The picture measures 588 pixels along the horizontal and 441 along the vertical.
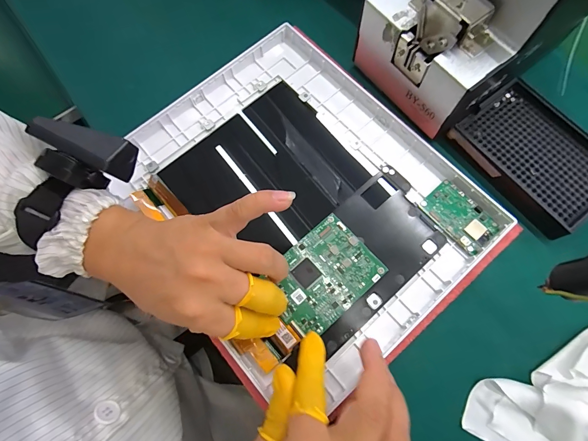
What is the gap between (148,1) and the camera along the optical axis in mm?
622

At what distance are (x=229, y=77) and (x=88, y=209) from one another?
0.202 meters

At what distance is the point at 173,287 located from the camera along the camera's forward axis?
7.94 inches

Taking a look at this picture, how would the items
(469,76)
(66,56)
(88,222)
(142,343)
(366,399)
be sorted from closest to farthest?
(366,399) < (88,222) < (469,76) < (142,343) < (66,56)

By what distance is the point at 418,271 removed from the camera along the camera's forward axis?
0.280 metres

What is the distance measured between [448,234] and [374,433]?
0.578 feet

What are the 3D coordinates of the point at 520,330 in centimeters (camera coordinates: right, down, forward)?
(19.6, 9.5, 27.8)

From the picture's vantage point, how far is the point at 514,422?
0.829 ft

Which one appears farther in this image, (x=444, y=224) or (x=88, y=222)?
(x=444, y=224)

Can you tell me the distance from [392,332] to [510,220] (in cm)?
14.3

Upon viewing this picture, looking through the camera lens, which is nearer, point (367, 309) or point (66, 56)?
point (367, 309)

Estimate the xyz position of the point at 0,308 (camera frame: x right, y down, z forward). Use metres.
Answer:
(-0.254, 0.076, 0.277)

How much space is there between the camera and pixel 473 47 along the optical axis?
25.7 cm

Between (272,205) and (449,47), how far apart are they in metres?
0.194

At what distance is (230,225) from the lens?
220mm

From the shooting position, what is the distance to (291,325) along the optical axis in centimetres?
26.4

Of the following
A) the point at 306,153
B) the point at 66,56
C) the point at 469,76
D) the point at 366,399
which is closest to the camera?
the point at 366,399

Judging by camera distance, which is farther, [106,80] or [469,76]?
[106,80]

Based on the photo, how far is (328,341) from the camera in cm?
26.6

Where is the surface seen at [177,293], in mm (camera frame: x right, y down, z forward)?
(-73, 45, 200)

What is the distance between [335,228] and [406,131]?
120 millimetres

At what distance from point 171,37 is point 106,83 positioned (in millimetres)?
228

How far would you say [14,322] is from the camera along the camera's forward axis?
0.304 m
